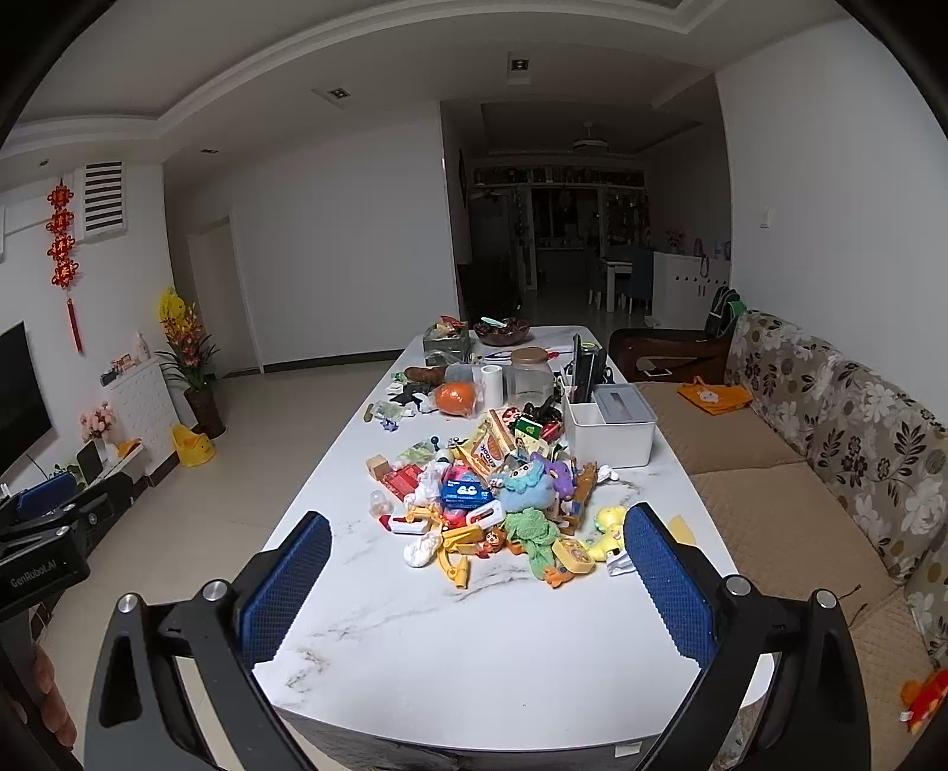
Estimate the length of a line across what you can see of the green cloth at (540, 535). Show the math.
True span ≈ 5.7 cm
Edges: (524, 547), (555, 525)
Span in the image = sqrt((555 - 524)^2 + (547 - 525)^2) = 38 px
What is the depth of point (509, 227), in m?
5.092
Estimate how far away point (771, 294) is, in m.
1.499
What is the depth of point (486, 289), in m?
3.585
